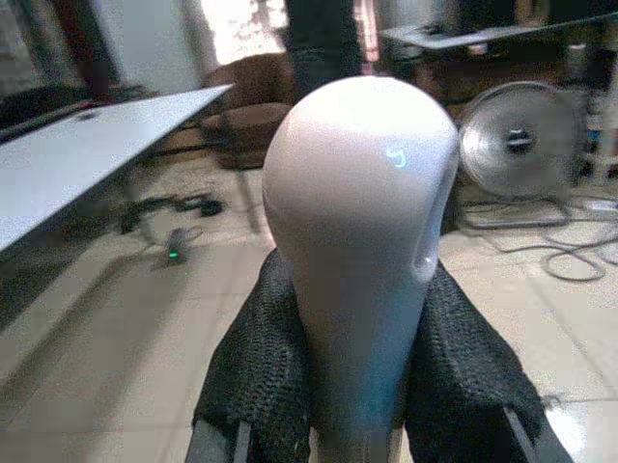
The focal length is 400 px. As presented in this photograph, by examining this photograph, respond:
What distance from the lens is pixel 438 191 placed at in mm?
64

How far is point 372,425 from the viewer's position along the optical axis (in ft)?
0.234

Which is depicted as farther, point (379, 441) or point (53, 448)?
point (53, 448)

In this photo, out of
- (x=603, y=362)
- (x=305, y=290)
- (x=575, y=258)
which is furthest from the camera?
(x=575, y=258)

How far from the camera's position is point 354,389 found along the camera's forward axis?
66mm

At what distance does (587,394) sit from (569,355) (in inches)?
3.95

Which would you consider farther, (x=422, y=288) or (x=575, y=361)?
(x=575, y=361)

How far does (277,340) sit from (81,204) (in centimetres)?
76.6

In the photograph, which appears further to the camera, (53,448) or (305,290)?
(53,448)

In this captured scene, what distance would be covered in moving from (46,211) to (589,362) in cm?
116.6

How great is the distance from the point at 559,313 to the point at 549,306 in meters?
0.030

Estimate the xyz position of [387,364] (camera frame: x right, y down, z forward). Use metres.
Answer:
(0.012, 0.022, 0.065)

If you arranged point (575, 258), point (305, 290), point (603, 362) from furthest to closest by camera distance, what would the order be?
point (575, 258) → point (603, 362) → point (305, 290)

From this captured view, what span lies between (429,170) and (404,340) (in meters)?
0.027

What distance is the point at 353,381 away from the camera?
2.58 inches

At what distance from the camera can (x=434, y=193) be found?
0.206ft

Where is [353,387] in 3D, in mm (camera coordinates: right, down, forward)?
(7, 26, 66)

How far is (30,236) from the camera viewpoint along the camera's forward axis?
589 mm

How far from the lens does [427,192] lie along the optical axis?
62mm

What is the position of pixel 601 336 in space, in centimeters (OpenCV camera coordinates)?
(70.5, 25.2, 95.8)

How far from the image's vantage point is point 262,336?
6.3cm

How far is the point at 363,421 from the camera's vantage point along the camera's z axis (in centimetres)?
7.0
